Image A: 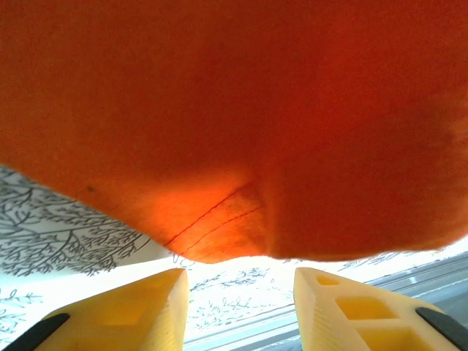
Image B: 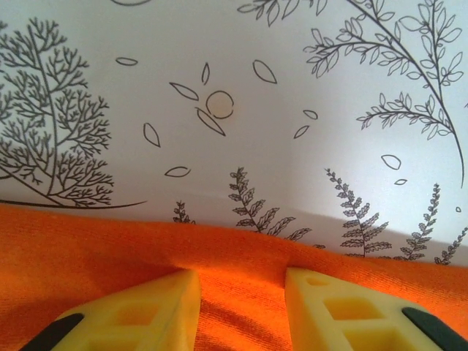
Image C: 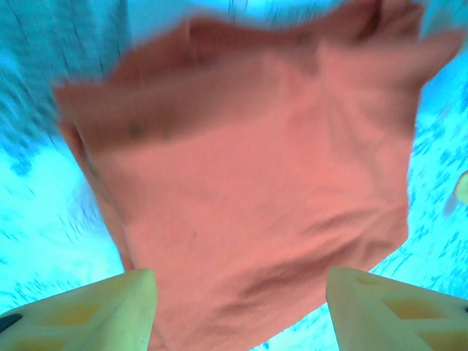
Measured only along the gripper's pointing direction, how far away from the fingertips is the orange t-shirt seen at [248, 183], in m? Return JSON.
{"value_m": 0.070}
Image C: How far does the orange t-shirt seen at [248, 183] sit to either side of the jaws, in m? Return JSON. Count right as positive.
{"right_m": 0.005}
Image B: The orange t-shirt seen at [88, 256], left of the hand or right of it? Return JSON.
{"value": "left"}
